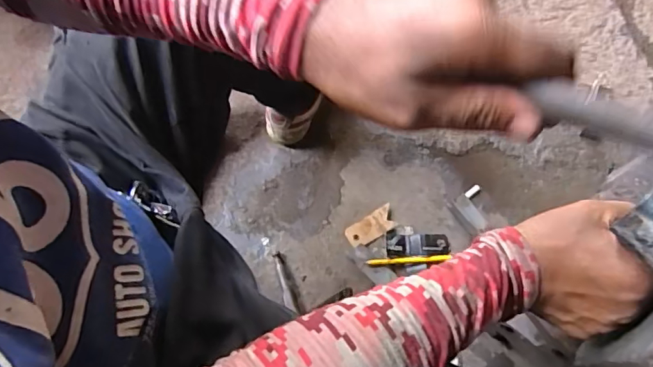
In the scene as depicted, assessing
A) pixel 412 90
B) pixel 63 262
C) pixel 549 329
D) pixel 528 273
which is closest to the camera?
pixel 412 90

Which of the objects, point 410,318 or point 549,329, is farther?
point 549,329

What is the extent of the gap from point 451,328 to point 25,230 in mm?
265

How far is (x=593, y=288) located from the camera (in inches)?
12.80

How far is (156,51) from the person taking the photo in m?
0.45

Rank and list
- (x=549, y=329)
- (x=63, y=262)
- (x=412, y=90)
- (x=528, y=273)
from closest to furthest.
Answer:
1. (x=412, y=90)
2. (x=63, y=262)
3. (x=528, y=273)
4. (x=549, y=329)

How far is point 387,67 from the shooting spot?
0.22m

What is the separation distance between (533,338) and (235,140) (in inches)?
24.13

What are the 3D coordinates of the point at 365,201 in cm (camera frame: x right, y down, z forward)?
(7.0, 3.3, 87.4)

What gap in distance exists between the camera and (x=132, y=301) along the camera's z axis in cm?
32.4

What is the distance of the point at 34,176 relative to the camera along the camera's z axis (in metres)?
0.29

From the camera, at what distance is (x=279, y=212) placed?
88.1 centimetres

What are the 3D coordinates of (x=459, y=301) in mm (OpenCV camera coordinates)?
(88, 78, 320)

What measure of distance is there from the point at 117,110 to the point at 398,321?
0.33 meters

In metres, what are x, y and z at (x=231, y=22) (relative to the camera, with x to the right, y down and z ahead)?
(-0.047, -0.080, 0.242)

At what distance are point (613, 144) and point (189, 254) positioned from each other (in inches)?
31.73

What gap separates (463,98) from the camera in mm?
223

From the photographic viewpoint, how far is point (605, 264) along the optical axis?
32.1 centimetres

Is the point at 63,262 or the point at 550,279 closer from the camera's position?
the point at 63,262

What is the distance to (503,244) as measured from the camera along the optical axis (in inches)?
13.50

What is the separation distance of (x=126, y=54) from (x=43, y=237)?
0.770ft

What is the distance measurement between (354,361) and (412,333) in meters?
0.04

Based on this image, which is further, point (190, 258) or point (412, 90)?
point (190, 258)
